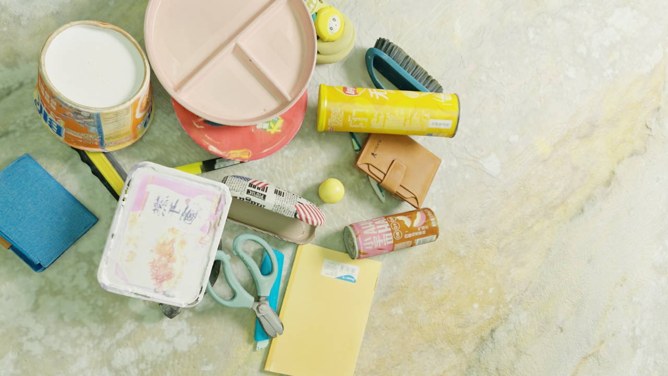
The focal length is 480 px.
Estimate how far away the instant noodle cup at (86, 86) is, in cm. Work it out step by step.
Edges: (93, 21), (94, 151)
Physical size across the view ≈ 16.9 cm
Size in pixels = sqrt((94 - 93)^2 + (151 - 21)^2) = 130 px
Depth = focal length * physical size / size in pixels = 480 * 16.9 / 130 = 62.4 cm
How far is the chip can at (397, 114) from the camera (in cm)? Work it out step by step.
Edges: (317, 107), (459, 114)
Physical size across the view ≈ 21.7 cm
Size in pixels = sqrt((459 - 317)^2 + (114 - 107)^2) = 142 px
Depth = focal length * physical size / size in pixels = 480 * 21.7 / 142 = 73.4 cm
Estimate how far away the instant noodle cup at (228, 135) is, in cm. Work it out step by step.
Edges: (176, 115), (307, 106)
Physical size across the view ≈ 19.2 cm
Size in pixels = sqrt((307 - 176)^2 + (115 - 106)^2) = 131 px
Depth = focal length * physical size / size in pixels = 480 * 19.2 / 131 = 70.4 cm
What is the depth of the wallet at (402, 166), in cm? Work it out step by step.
Edges: (363, 143), (432, 183)
Physical size across the view ≈ 12.9 cm
Size in pixels = sqrt((432 - 363)^2 + (183 - 143)^2) = 80 px
Depth = focal length * physical size / size in pixels = 480 * 12.9 / 80 = 77.4 cm
